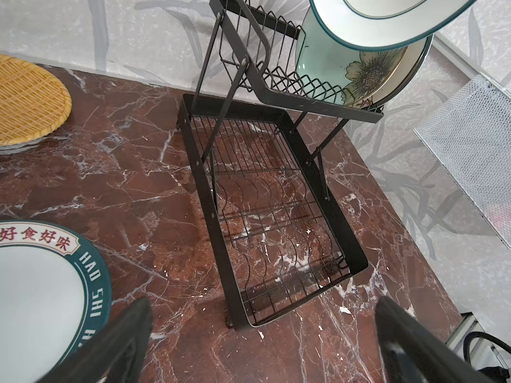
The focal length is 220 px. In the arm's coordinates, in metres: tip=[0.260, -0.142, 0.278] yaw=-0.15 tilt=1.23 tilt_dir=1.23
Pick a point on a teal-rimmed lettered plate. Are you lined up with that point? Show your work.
Teal-rimmed lettered plate: at (28, 282)
Spot straight below the gripper: (161, 361)
Offset right in the image ≈ -0.163 m
Offset up in the image ≈ 0.062 m
Image right, in the arm's axes = (cos(yaw), sin(yaw)) = (cos(-0.15), sin(-0.15)) = (0.989, -0.149)
Image up, in the arm's axes = (-sin(yaw), cos(yaw)) = (0.149, 0.989)
Move = offset right · image right + offset up · image up = -0.163 · (0.989, -0.149) + 0.062 · (0.149, 0.989) = (-0.152, 0.086) m
Target = tip + move = (0.260, -0.142) + (-0.152, 0.086) = (0.108, -0.056) m
Distance to move = √((-0.152)² + 0.086²) = 0.175 m
Lined up (within 0.02 m)? 0.175 ≥ 0.02, so no
